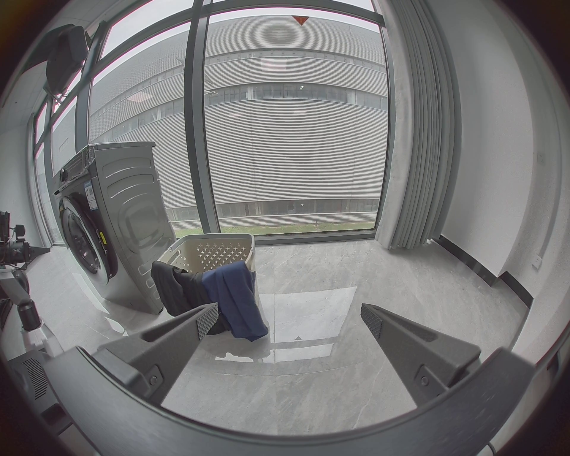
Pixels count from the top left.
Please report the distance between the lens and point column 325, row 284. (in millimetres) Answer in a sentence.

Relative to the camera, point column 325, row 284 sits at a depth of 841 mm.

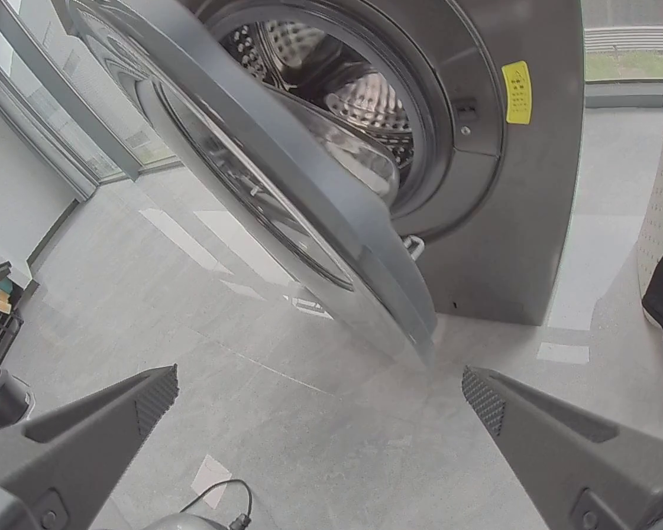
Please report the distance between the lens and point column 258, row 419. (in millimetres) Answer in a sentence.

Relative to the camera, point column 258, row 419 sits at a depth of 666 mm.

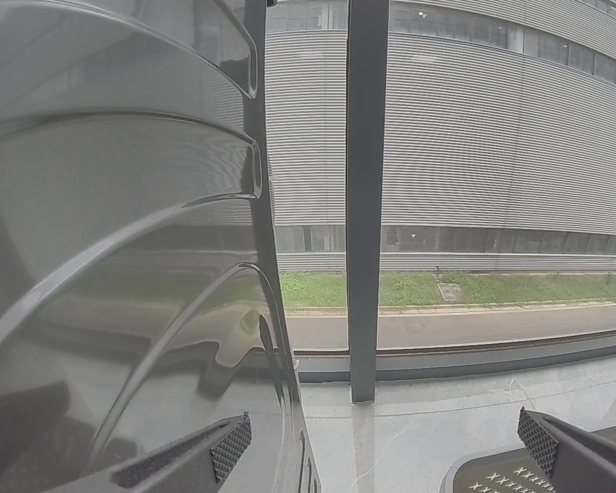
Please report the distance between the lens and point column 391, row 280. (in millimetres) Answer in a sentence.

Relative to the camera, point column 391, row 280 sits at a depth of 747 mm.

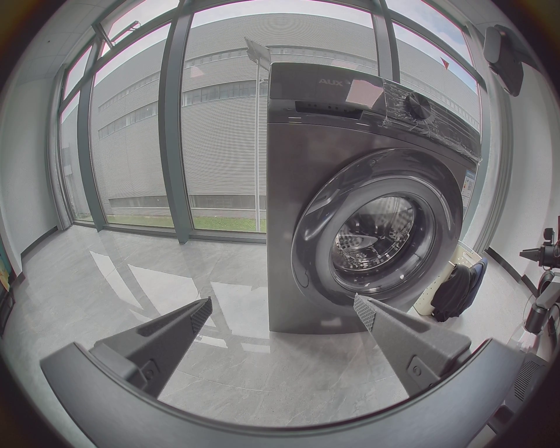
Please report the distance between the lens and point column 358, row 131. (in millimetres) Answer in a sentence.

Relative to the camera, point column 358, row 131 sits at a depth of 227 mm.

